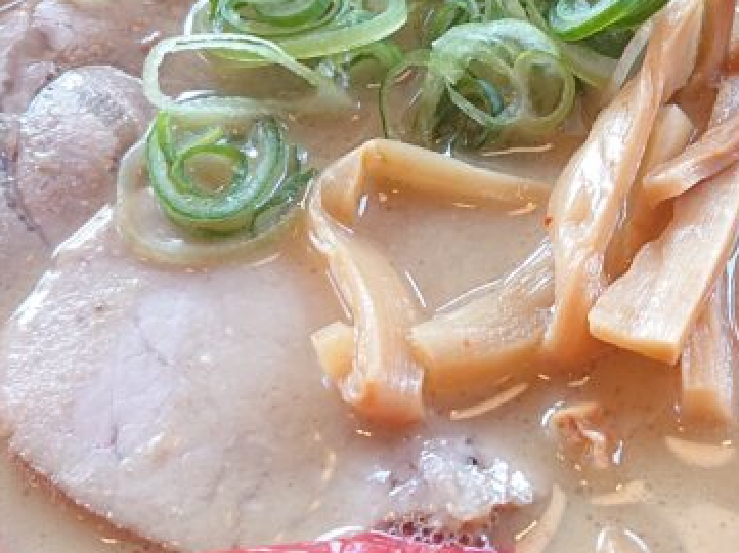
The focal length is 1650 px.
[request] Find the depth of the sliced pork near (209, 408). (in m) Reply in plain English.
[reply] The sliced pork near (209, 408) has a depth from the camera of 0.213m.
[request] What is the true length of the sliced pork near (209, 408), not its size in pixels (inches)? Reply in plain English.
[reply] At full length, the sliced pork near (209, 408) measures close to 2.8in.
